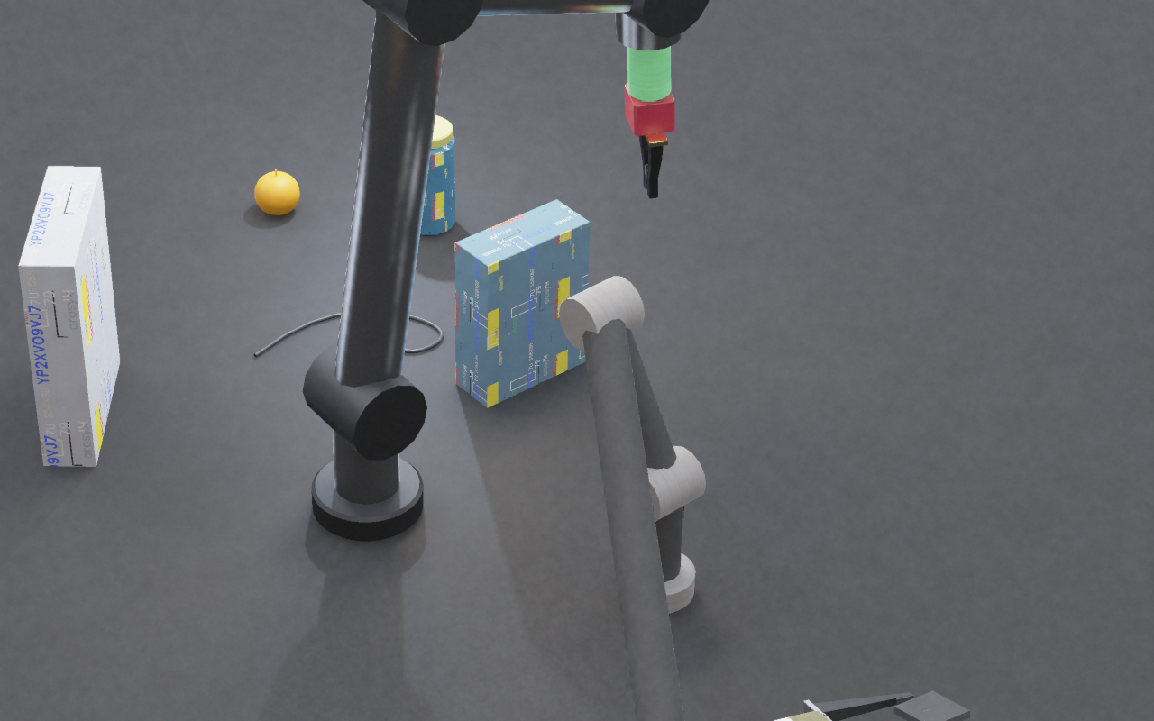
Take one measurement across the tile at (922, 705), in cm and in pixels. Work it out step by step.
Physical span ≈ 6.1 cm
Endpoints: (897, 705), (959, 705)
Span in the image = 959 - 897 = 62 px
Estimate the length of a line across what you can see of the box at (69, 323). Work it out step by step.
Physical span ≈ 34.8 cm
Endpoints: (54, 166), (84, 466)
Span in the image = sqrt((84 - 54)^2 + (466 - 166)^2) = 301 px
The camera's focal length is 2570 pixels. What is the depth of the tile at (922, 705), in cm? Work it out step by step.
Distance = focal length * physical span / span in the image = 2570 * 6.1 / 62 = 252.9 cm
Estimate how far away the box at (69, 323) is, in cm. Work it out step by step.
Distance = focal length * physical span / span in the image = 2570 * 34.8 / 301 = 297.1 cm
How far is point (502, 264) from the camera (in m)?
2.981
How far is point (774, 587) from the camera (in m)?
2.841
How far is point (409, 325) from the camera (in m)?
3.223
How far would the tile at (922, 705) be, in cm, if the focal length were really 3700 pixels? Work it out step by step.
Distance = focal length * physical span / span in the image = 3700 * 6.1 / 62 = 364.0 cm
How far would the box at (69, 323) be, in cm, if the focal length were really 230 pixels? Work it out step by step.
Distance = focal length * physical span / span in the image = 230 * 34.8 / 301 = 26.6 cm
